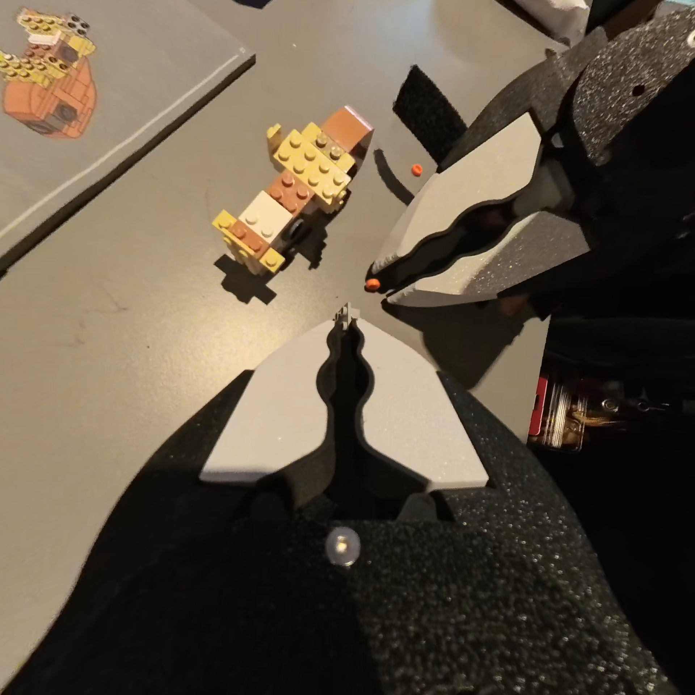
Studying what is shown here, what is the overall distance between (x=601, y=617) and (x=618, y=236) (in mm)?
144

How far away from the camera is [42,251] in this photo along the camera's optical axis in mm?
120

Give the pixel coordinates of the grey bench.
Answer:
(113, 376)

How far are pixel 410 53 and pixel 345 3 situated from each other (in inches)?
2.47

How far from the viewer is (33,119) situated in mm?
127

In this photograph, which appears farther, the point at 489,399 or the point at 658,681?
the point at 489,399

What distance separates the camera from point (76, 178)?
0.127m

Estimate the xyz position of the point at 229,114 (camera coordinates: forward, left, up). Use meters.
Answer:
(0.169, 0.068, 0.135)

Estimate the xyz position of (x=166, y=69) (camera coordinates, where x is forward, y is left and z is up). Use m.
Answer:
(0.157, 0.097, 0.150)

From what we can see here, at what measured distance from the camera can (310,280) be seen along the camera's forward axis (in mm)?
160

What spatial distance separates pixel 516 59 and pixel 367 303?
14.14 inches

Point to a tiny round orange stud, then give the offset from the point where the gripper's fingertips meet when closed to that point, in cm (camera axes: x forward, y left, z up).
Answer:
(372, 283), offset (2.4, -1.5, 2.6)

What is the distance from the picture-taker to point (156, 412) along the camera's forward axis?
4.70 inches

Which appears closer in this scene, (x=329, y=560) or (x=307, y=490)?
(x=329, y=560)

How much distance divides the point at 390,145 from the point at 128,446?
0.778 ft

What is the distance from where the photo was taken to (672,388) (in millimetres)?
170

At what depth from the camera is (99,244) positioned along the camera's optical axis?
0.418 feet

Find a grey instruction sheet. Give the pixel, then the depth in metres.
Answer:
(75, 150), 0.130 metres

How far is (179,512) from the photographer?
5.7cm

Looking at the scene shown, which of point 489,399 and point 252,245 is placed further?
point 489,399
